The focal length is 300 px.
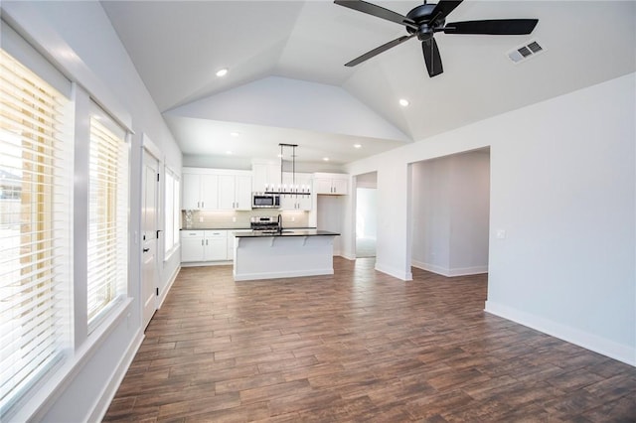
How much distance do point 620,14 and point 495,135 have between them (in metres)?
1.81

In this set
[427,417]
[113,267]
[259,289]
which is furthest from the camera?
[259,289]

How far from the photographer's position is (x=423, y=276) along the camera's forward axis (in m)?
6.39

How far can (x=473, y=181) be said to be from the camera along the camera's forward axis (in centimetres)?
673

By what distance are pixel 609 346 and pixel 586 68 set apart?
9.33ft

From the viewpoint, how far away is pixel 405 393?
2324 mm

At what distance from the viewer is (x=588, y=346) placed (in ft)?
10.4

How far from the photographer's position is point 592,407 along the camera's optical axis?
2219 mm

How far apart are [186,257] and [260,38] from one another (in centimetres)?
543

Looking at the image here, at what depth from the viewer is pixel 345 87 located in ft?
16.7

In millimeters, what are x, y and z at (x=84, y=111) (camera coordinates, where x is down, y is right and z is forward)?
(-587, -1370, 1749)

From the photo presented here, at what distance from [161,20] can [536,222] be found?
4.53 metres

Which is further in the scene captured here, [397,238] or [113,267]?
[397,238]

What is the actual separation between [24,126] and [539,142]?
4720 millimetres

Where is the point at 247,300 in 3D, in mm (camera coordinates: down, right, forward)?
(1378, -1086, 4609)

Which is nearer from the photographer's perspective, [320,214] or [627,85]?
[627,85]

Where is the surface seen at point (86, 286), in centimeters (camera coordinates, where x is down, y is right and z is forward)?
(47, -144, 185)

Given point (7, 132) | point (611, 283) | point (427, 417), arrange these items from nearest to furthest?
1. point (7, 132)
2. point (427, 417)
3. point (611, 283)

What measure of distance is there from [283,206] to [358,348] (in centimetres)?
551

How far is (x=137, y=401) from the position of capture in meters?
2.18

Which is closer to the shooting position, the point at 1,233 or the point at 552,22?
the point at 1,233

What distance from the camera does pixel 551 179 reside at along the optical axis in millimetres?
3568

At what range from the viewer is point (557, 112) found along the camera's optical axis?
11.5 feet
